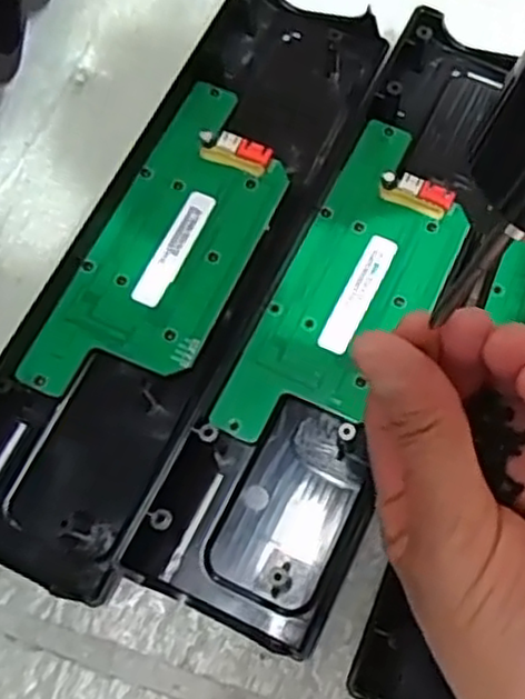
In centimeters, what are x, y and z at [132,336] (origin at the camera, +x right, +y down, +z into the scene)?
(-4.6, -0.5, 28.2)

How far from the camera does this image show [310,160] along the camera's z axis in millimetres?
307

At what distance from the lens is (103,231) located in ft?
0.974

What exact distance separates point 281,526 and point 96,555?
0.202ft

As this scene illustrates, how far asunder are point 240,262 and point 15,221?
0.093 metres

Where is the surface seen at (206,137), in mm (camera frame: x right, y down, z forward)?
(-21, -82, 298)

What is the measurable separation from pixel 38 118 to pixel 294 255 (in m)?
0.127

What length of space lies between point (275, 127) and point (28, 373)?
0.448 feet

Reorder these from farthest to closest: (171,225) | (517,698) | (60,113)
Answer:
(60,113) > (171,225) > (517,698)

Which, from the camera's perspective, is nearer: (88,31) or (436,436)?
(436,436)

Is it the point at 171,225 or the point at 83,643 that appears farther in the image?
the point at 171,225

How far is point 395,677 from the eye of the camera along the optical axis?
24.4 cm

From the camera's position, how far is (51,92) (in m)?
0.332

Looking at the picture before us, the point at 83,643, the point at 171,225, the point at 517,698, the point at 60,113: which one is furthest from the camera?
the point at 60,113

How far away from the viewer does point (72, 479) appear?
0.897 feet

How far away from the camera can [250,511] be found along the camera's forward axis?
26.6 cm

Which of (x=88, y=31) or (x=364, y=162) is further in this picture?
(x=88, y=31)

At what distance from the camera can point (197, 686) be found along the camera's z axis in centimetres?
25.3

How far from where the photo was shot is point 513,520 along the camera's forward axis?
0.576 ft

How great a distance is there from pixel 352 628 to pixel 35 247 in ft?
0.602

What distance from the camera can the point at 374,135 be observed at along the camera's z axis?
0.303 meters

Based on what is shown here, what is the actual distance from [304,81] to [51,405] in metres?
0.166

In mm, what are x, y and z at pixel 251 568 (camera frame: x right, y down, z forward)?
(-3, 72, 259)
